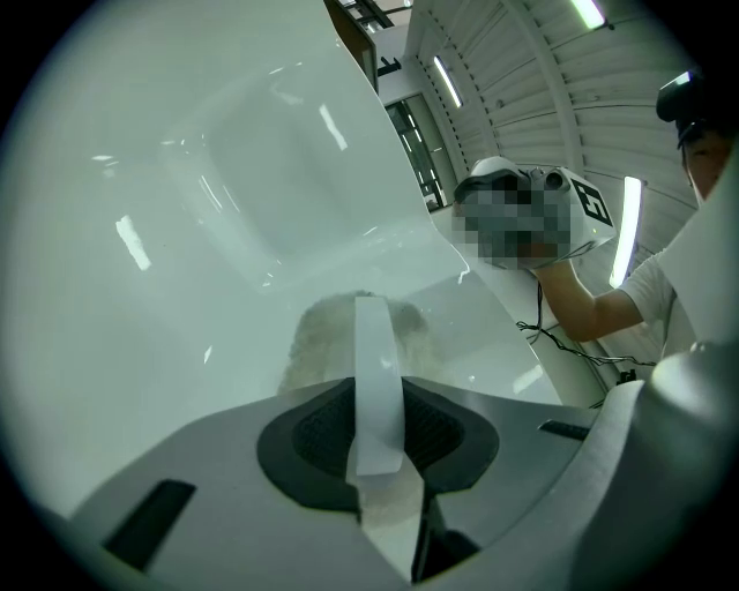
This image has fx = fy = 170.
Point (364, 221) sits 42.8 centimetres from the camera.
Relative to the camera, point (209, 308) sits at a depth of 25.9 centimetres.
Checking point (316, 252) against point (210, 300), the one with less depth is point (210, 300).
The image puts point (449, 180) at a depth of 415.9 centimetres.
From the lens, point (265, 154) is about 29.8 centimetres away.
